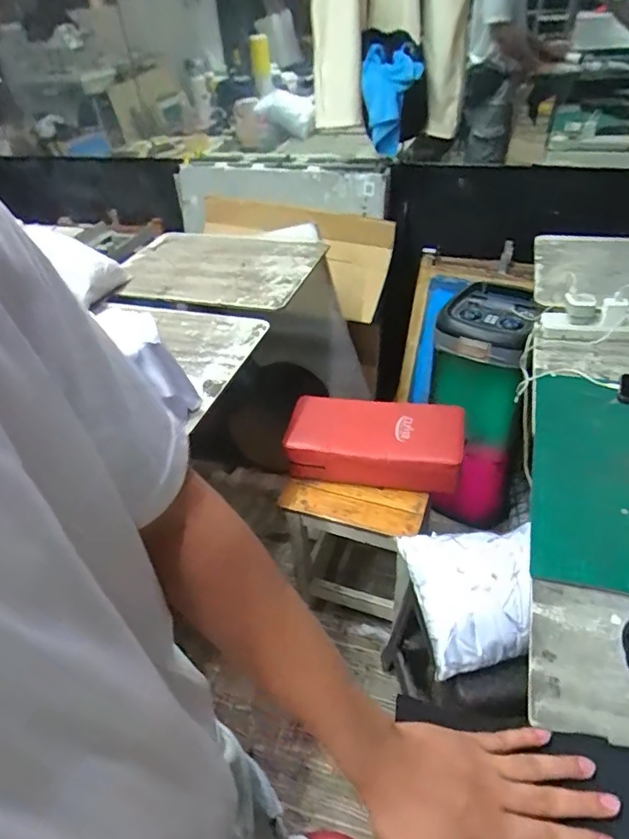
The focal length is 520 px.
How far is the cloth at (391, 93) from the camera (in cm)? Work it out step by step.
Opposite edges: (392, 33), (392, 158)
Physical size ≈ 33.3 cm
Apparent size = 158 - 33 = 125 px
Distance from the camera = focal length · physical size / apparent size = 520 · 33.3 / 125 = 138.5 cm
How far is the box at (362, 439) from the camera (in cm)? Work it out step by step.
Opposite edges: (282, 440), (464, 452)
Physical size ≈ 43.6 cm
Apparent size = √((464 - 282)² + (452 - 440)²) = 182 px
Distance from the camera = focal length · physical size / apparent size = 520 · 43.6 / 182 = 124.6 cm
